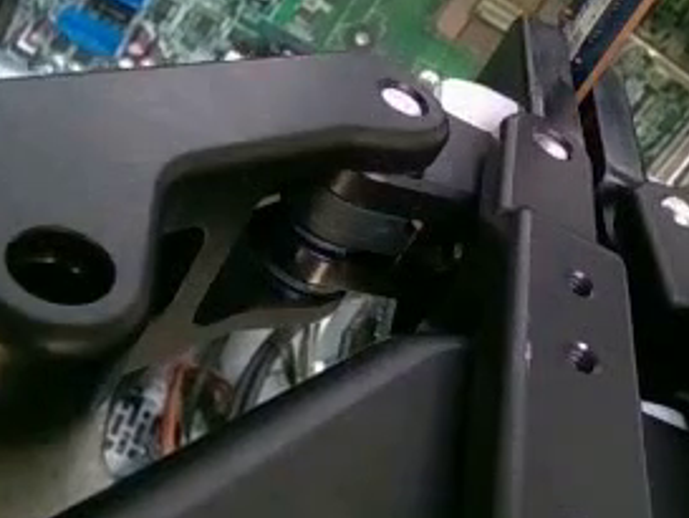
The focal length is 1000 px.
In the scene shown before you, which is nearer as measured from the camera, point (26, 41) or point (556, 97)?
point (556, 97)

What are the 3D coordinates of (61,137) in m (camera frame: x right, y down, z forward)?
(-0.022, -0.010, 0.081)

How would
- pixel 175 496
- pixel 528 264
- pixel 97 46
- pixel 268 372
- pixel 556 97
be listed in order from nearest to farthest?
pixel 175 496 → pixel 528 264 → pixel 556 97 → pixel 97 46 → pixel 268 372

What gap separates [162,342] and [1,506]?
2.8cm

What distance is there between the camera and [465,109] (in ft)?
0.407

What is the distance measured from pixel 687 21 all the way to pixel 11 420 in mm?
324

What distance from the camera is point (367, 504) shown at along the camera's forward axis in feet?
0.236

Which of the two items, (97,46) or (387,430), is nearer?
(387,430)

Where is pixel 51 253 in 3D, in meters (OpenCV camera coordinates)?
(-0.020, -0.001, 0.075)

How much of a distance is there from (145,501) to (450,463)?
0.023 metres

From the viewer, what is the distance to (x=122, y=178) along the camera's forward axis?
8.0cm

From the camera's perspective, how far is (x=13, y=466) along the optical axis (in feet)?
0.239

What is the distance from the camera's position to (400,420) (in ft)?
0.259

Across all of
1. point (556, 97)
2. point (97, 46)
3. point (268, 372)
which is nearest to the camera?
point (556, 97)

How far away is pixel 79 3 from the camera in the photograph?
373 millimetres

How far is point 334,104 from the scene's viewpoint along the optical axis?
0.100 meters

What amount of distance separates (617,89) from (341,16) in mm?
236

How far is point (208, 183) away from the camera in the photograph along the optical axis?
0.088 meters

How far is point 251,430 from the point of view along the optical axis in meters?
0.074

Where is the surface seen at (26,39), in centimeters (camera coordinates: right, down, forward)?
(-11.7, -8.2, 38.5)

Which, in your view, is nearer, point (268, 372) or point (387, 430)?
point (387, 430)

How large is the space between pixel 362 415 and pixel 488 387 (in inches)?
0.40
